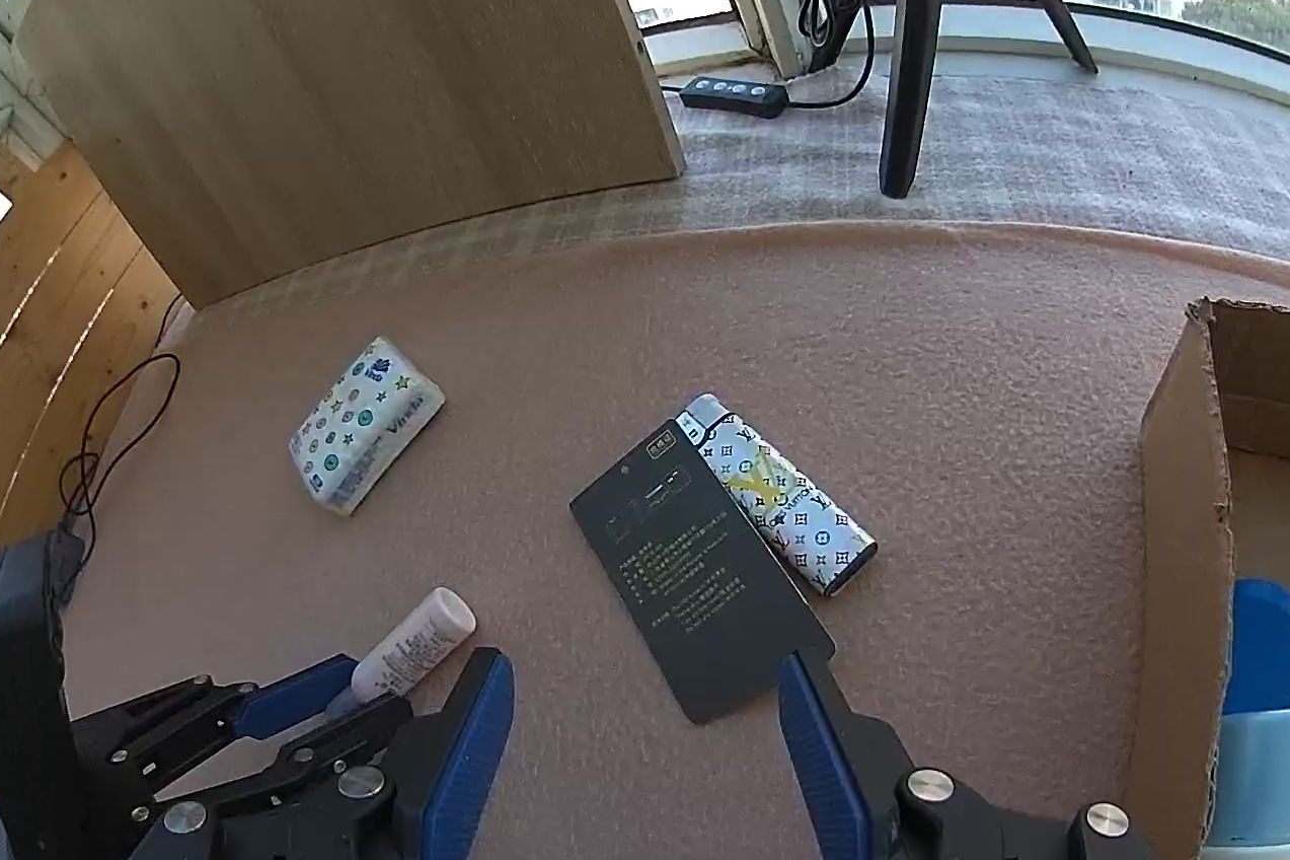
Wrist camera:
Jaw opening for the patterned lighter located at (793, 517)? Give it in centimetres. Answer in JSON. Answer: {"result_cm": 2.2}
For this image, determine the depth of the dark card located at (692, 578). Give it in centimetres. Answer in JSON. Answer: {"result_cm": 19.3}
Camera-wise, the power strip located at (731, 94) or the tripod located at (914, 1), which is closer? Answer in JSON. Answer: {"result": "tripod"}
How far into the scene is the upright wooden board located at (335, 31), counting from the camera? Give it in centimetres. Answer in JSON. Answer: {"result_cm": 24.7}
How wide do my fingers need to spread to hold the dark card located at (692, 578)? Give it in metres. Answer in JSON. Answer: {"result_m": 0.049}
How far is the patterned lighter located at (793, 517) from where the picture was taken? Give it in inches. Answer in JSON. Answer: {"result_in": 7.3}
